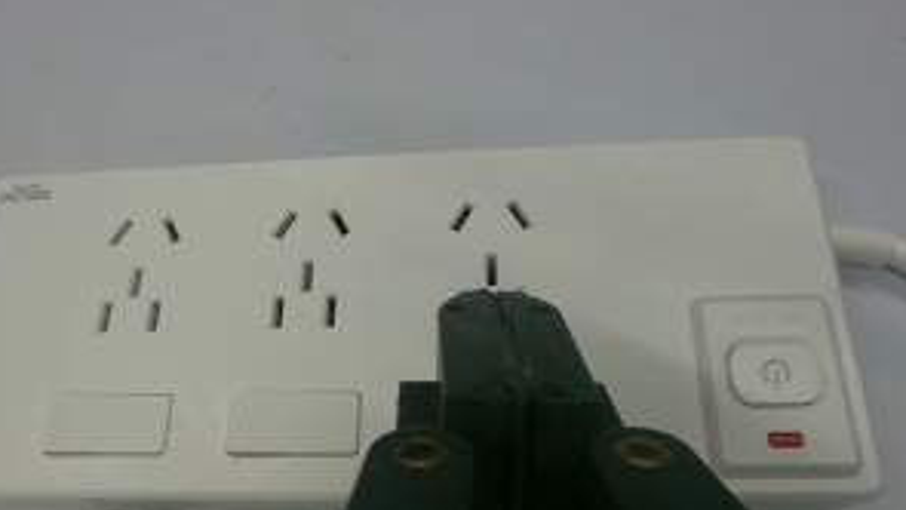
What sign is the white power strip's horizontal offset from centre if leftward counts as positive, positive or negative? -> positive
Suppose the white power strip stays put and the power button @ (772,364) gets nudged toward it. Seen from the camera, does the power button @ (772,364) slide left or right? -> left
